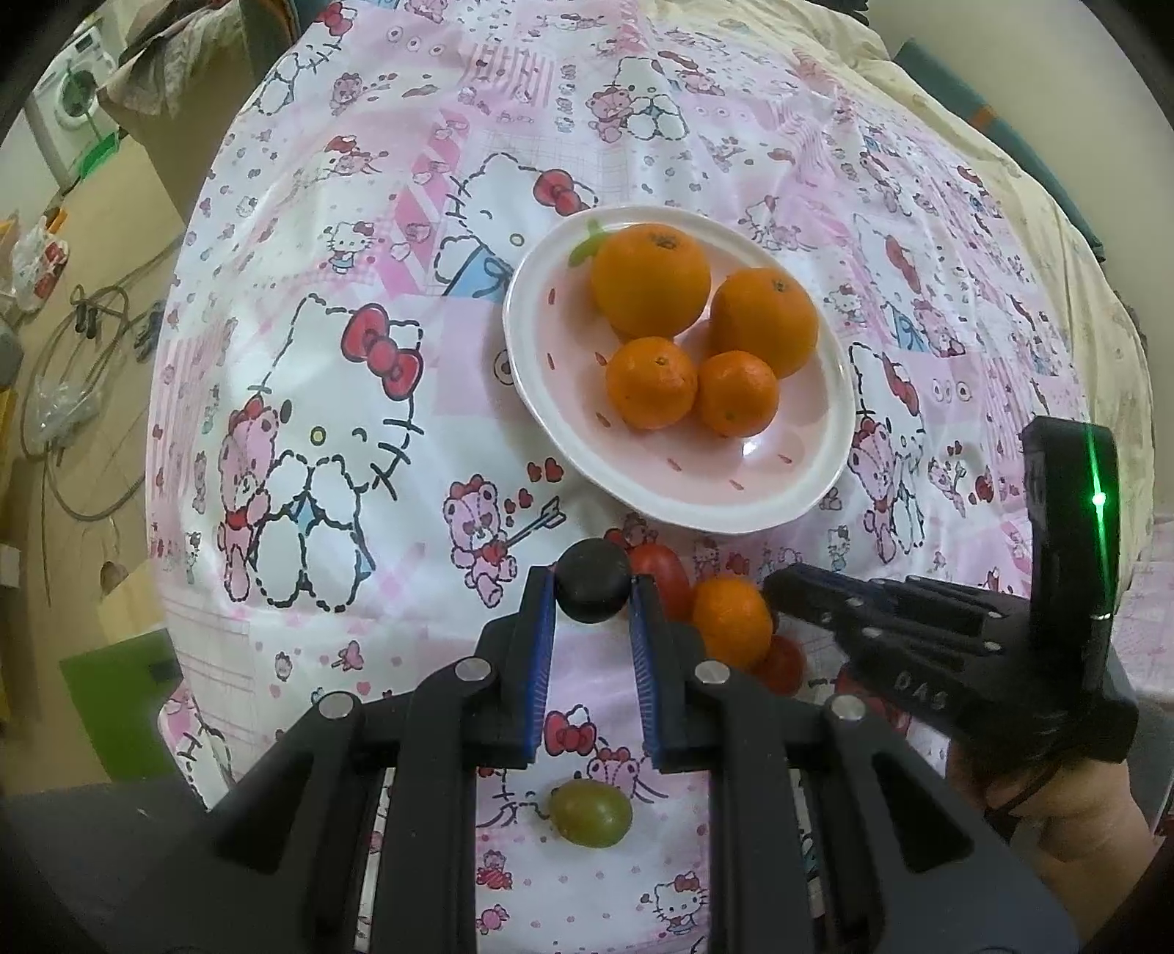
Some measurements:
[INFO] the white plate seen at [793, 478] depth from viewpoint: 21.4 cm
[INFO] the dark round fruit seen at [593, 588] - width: 2.0 cm
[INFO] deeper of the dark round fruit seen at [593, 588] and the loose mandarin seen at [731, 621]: the loose mandarin
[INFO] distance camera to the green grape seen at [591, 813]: 13.3 cm
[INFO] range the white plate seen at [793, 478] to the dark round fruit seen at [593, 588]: 14.6 cm
